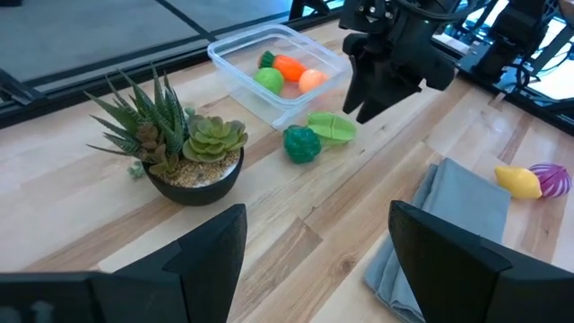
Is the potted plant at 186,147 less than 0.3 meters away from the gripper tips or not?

yes

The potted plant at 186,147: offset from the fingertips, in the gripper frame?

0.112 meters left, then 0.026 meters down, then 0.175 meters forward

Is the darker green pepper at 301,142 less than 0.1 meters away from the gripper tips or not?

no

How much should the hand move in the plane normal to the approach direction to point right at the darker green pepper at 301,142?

0.004 meters right, then 0.045 meters down

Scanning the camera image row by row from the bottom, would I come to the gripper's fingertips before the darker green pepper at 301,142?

yes

